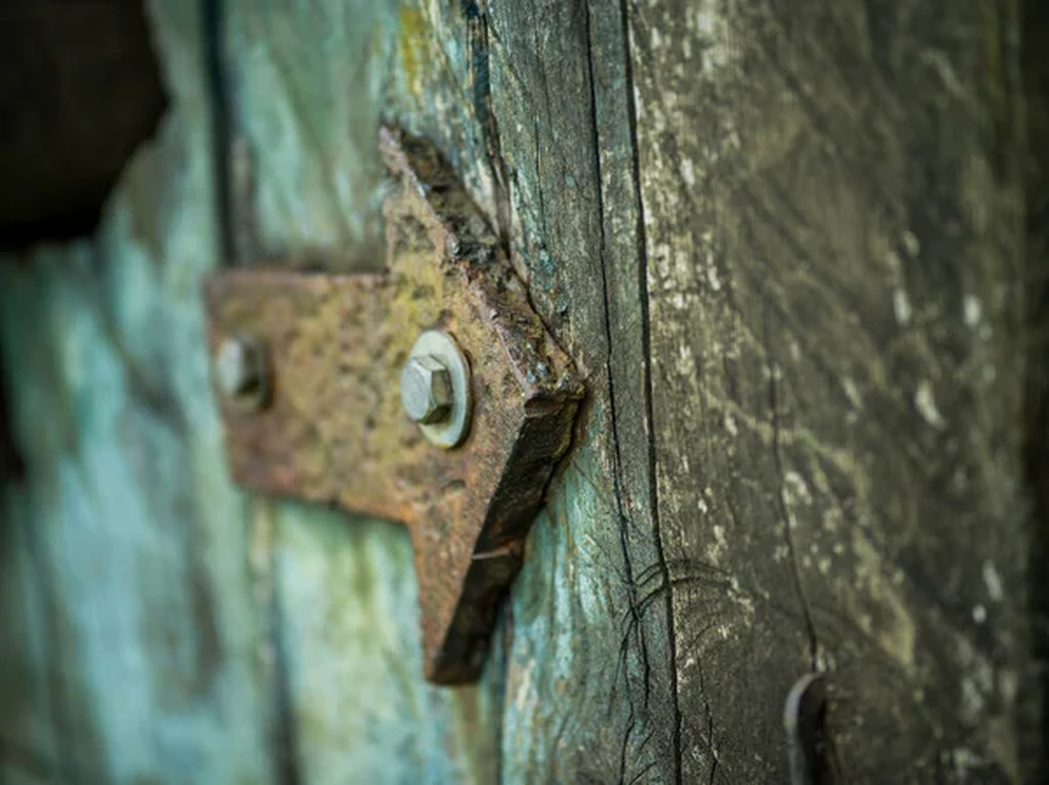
The metal fastener located at (437,389) is at a depth of 329 mm.
The bolt located at (240,371) appears at a camera distance of 396 mm.
The range from the camera to the rusty metal bracket located at (362,408) is 365 mm.
The hexagonal nut located at (425,390) sits 328 mm from the camera.
The actual distance between the rusty metal bracket located at (362,408) and the metal fastener located at (437,389) is close to 41 mm.
Seen from the camera, point (392,642) lies at a depth of 387 mm.
The photo places point (111,111) at a depth of 436 mm.
Taking depth into account, point (111,111) and the bolt located at (240,371) are 89 mm apart.
